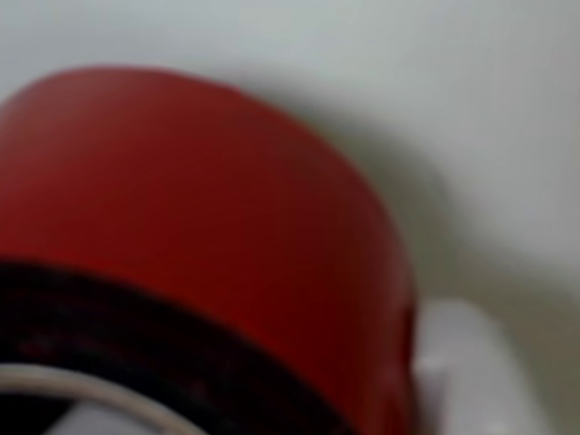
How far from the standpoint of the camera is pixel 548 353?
0.519 ft

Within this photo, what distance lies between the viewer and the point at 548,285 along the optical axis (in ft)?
0.501

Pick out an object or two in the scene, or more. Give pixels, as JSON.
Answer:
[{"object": "red roll", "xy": [163, 235]}]

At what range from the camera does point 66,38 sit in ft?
0.470

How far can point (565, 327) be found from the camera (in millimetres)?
156

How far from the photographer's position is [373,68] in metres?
0.141

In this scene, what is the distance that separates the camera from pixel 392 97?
14.2 centimetres

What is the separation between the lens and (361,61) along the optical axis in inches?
5.53
